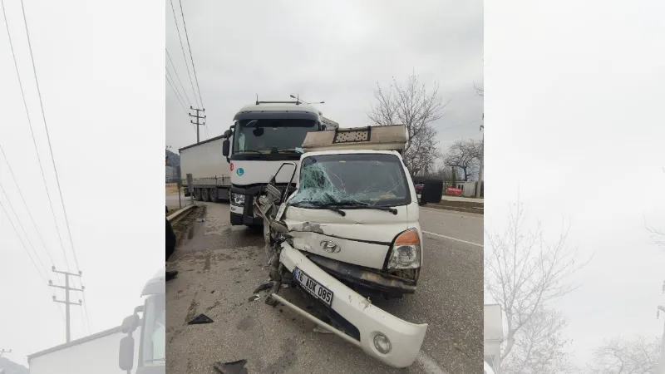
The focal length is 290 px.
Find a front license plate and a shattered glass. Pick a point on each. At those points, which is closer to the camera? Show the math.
Front license plate: at (313, 287), depth ≈ 299.7 cm
Shattered glass: at (352, 181), depth ≈ 374.0 cm
Depths: 299.7 < 374.0
Answer: front license plate
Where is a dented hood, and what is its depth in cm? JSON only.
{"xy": [347, 233], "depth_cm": 311.2}
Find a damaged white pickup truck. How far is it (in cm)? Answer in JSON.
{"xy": [351, 237], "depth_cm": 309.1}
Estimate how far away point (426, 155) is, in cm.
432.7
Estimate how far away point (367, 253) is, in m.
3.026
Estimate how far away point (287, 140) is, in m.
5.551
